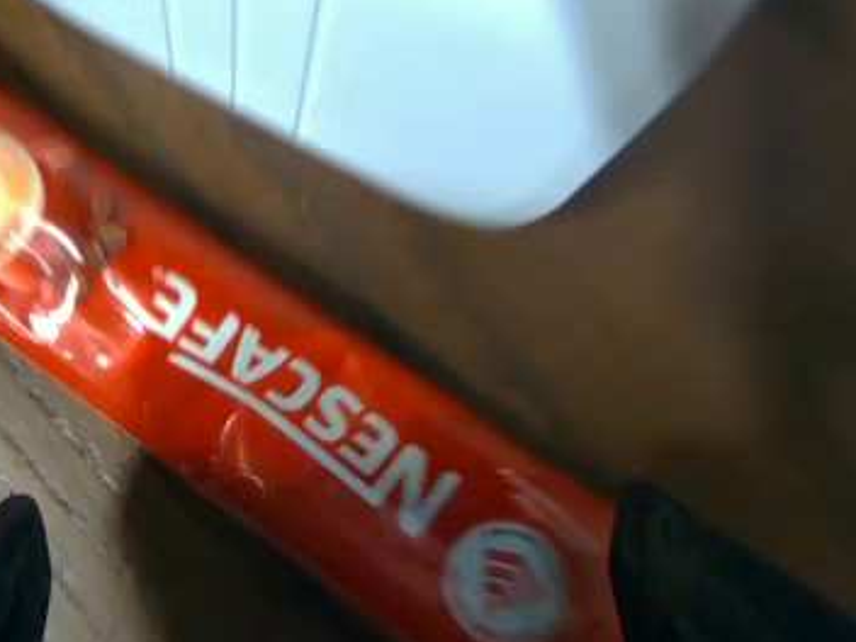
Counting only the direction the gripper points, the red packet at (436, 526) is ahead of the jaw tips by 0.3 inches.
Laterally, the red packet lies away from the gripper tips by 0.6 inches right.
